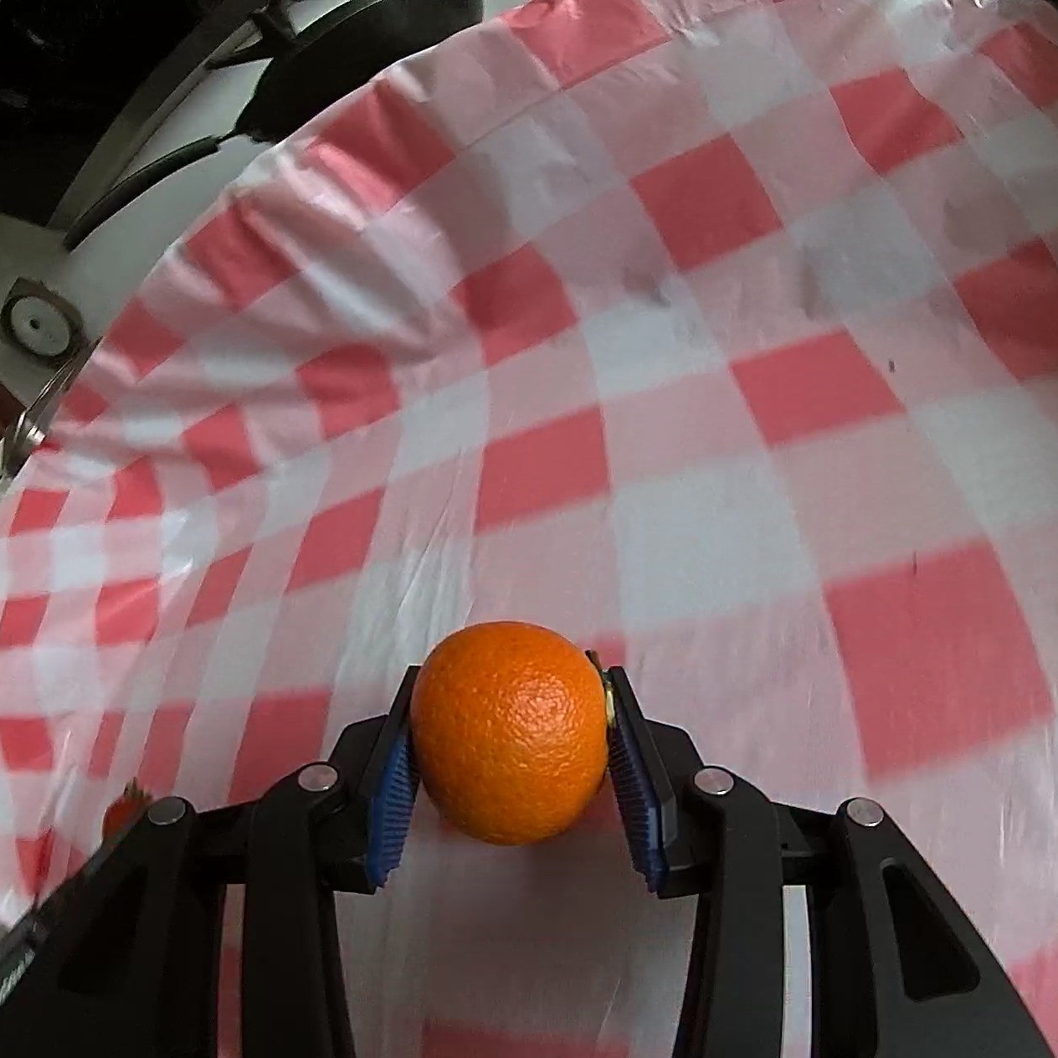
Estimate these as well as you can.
Give me the range from the camera to the orange at column 508, row 719.
Options: 13 cm | 9 cm
Answer:
9 cm
Ignore everything else; how wide is the orange at column 508, row 719?
Options: 17 cm | 4 cm | 10 cm | 6 cm
Answer:
4 cm
